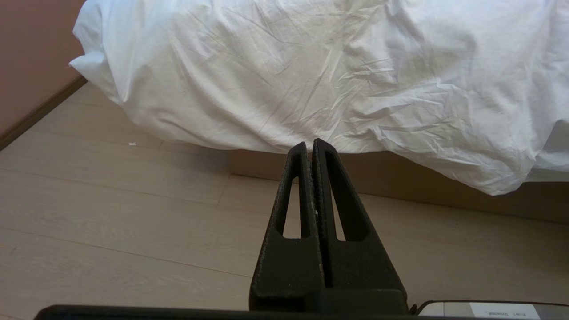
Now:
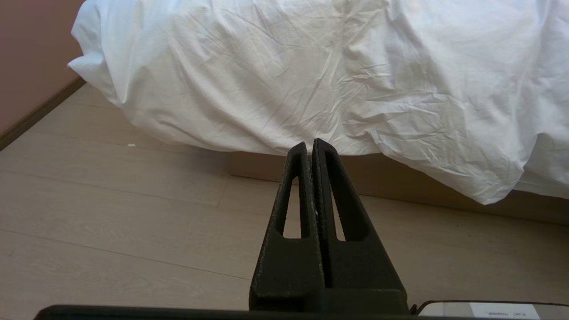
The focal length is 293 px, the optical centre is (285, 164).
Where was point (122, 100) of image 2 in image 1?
[124, 99]
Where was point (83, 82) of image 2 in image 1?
[85, 81]
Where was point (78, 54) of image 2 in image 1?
[79, 53]
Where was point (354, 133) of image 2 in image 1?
[356, 131]
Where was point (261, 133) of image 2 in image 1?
[262, 130]
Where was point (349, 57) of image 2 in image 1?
[350, 54]
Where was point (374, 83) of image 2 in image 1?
[377, 78]
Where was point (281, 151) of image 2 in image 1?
[282, 149]
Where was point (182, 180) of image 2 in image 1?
[183, 179]
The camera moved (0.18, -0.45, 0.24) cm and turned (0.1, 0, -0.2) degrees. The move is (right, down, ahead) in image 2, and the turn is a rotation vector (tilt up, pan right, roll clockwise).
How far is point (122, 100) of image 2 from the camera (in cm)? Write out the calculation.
In image 1: (124, 99)
Lens distortion: small
With the camera's turn undone = (124, 99) rotated by (-0.1, 0, 0.2) degrees = (124, 99)
Disparity in x = 124 - 122 = 2 px, too small to triangulate
Estimated depth ~ 61.2 cm
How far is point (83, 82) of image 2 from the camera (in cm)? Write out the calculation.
In image 1: (85, 81)
Lens distortion: small
With the camera's turn undone = (85, 81) rotated by (-0.1, 0, 0.2) degrees = (85, 81)
Disparity in x = 85 - 83 = 2 px, too small to triangulate
Estimated depth ~ 139.2 cm
